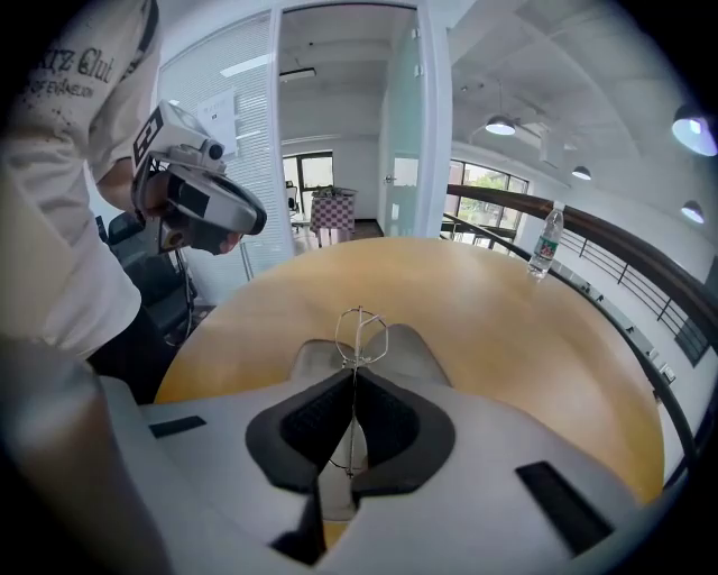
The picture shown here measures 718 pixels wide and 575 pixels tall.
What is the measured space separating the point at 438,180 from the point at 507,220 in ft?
16.13

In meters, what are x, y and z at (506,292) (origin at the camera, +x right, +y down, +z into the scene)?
(0.326, 0.018, 0.306)

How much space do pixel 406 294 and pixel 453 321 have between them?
10.0 cm

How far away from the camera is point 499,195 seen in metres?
0.60

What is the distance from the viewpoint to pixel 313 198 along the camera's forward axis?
2.39 m

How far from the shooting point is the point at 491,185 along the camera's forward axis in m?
3.40

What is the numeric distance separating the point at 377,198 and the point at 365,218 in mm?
549

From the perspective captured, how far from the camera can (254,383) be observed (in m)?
0.17

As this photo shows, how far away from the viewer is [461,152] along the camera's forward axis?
2.85m

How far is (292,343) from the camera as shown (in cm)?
22.6

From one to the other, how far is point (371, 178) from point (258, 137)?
3.10m

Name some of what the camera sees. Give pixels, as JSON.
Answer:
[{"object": "grey case", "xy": [419, 358]}]

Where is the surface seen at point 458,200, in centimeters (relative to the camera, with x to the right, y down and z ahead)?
(255.6, -215.4, 374.4)

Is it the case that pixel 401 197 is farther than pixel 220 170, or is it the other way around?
pixel 401 197

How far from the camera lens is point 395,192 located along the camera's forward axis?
4.887 ft

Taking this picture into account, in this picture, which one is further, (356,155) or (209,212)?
(356,155)

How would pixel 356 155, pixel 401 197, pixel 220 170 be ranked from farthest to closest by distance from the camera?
1. pixel 356 155
2. pixel 401 197
3. pixel 220 170

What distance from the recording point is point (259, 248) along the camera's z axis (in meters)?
1.14
